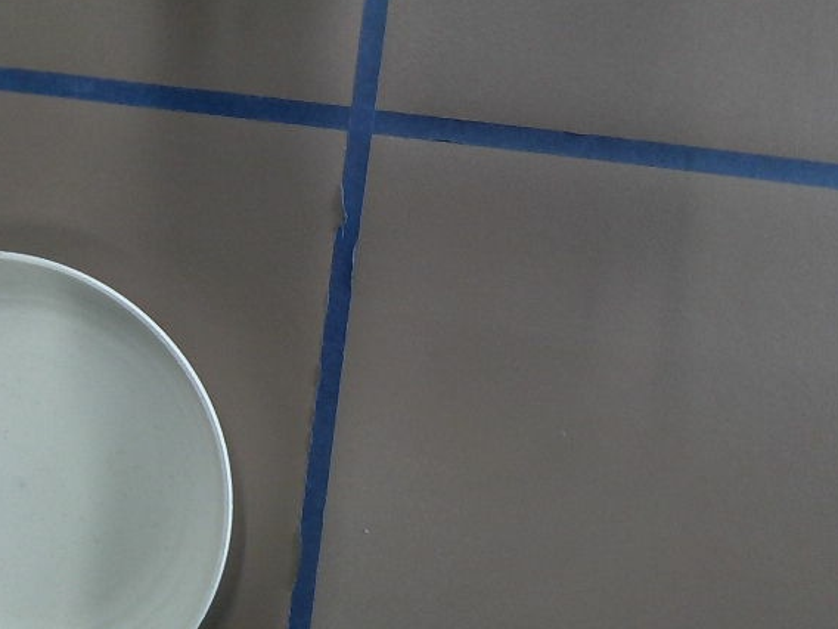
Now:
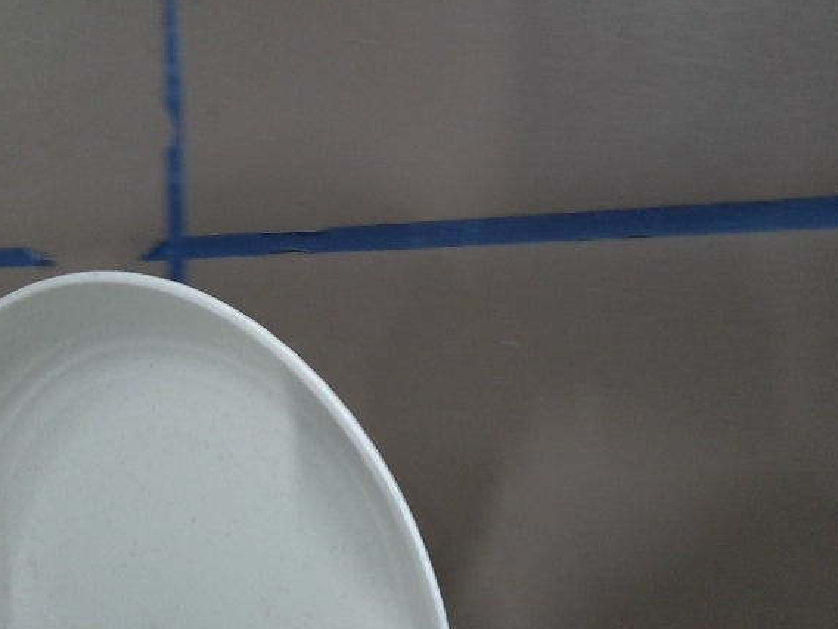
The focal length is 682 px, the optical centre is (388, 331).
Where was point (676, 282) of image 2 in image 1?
out of view
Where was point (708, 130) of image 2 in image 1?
out of view
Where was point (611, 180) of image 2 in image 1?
out of view
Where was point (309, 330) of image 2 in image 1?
out of view
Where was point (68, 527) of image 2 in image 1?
out of view
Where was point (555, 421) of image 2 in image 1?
out of view
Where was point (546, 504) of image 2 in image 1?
out of view
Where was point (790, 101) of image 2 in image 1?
out of view
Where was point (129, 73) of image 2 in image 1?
out of view
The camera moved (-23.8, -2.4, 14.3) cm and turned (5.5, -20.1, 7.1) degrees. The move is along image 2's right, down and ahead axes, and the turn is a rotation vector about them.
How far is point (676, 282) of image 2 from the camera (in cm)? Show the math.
In image 1: out of view, so can't triangulate
Depth ≈ 23.2 cm
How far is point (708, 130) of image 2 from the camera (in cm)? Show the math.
In image 1: out of view, so can't triangulate
Depth ≈ 22.8 cm
